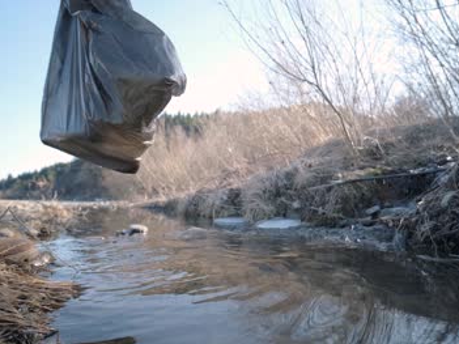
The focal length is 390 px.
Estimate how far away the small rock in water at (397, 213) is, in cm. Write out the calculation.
Edges: (379, 214), (414, 209)
Real size ≈ 30.6 cm
Size in pixels = √((414 − 379)² + (214 − 209)²) = 35 px
Depth = focal length × real size ÷ size in pixels = 390 × 30.6 ÷ 35 = 341.0 cm
